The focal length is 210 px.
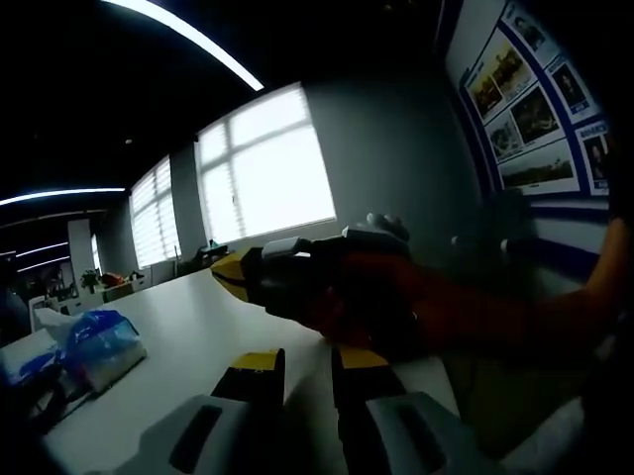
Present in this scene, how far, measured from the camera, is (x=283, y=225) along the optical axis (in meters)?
2.248

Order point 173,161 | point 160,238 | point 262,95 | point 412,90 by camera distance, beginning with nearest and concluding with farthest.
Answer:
point 412,90 → point 262,95 → point 173,161 → point 160,238

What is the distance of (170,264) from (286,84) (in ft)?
8.469

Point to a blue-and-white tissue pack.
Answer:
(94,341)

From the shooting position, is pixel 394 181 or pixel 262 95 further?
pixel 262 95

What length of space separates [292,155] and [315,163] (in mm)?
282

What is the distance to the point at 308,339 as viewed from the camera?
18.1cm

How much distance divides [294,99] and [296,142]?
60.2 cm

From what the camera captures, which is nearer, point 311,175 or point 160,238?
point 311,175

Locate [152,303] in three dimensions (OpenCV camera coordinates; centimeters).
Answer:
(-47.5, 15.1, 46.8)

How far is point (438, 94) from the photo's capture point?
1445 mm

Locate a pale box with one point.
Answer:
(25, 358)

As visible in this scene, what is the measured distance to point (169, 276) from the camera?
2.035m

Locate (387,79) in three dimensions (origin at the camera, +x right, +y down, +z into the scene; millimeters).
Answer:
(798, -1860, 1588)

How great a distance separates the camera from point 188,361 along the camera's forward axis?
0.160m

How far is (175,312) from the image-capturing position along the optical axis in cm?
34.6

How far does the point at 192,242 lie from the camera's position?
261.4 centimetres

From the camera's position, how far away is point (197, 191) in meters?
2.493

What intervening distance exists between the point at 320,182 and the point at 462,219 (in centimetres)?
147.9
